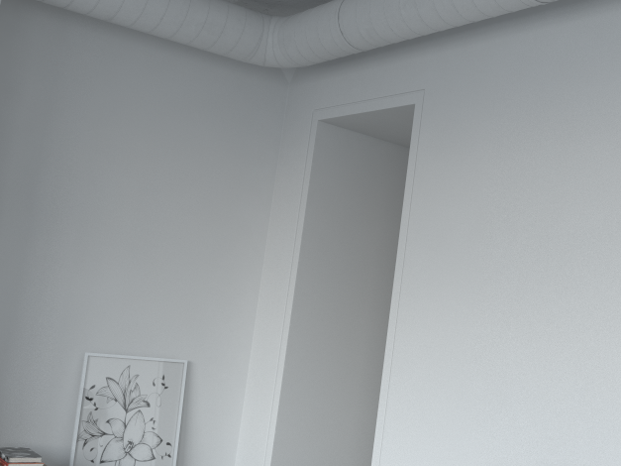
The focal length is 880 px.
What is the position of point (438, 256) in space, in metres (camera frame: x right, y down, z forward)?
(0.63, 0.11, 4.31)

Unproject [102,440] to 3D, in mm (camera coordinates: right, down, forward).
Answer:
(-1172, 1167, 5073)

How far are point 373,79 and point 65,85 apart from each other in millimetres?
1750

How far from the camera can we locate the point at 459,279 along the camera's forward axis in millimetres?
4162

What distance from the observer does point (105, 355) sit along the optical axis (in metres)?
5.11

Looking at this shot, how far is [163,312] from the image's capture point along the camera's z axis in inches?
210

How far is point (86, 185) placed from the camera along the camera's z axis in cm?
506

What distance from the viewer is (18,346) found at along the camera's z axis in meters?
4.87

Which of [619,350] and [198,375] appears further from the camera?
[198,375]

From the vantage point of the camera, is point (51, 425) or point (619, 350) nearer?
point (619, 350)

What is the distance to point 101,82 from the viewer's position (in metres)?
5.09

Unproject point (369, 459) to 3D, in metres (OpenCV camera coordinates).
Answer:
(0.38, 1.44, 5.69)

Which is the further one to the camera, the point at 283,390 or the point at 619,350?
the point at 283,390

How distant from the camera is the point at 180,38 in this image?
16.2ft

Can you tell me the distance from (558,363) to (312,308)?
209 centimetres

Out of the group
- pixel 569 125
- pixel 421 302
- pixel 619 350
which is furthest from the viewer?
pixel 421 302

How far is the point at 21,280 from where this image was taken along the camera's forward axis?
4.87m

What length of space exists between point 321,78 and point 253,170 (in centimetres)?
73

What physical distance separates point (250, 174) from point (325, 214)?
0.57 meters

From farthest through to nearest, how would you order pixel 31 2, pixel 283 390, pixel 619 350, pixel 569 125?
pixel 283 390 > pixel 31 2 > pixel 569 125 > pixel 619 350

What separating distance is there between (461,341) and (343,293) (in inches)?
61.2

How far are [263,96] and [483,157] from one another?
1985 mm

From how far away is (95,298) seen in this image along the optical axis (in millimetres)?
5102
